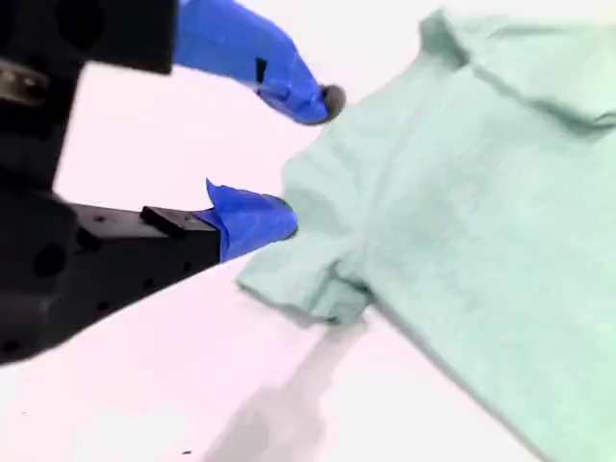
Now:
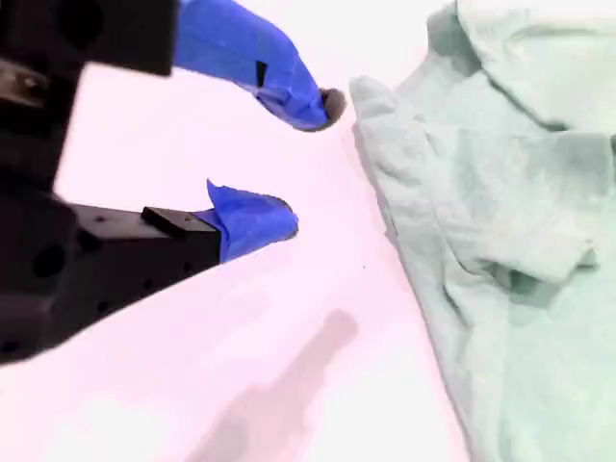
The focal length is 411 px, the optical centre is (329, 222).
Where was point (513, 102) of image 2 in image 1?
[498, 92]
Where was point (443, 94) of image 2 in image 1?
[433, 87]
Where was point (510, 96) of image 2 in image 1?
[495, 86]
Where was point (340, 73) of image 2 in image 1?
[335, 72]
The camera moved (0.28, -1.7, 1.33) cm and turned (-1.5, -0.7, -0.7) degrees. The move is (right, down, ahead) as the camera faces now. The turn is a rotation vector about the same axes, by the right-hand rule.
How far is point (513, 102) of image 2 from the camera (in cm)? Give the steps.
Match in image 1: (498, 92)
Lens distortion: too large to triangulate
Estimated depth ~ 22.0 cm
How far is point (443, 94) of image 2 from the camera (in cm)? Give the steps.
Match in image 1: (433, 87)
Lens distortion: too large to triangulate
Estimated depth ~ 25.0 cm
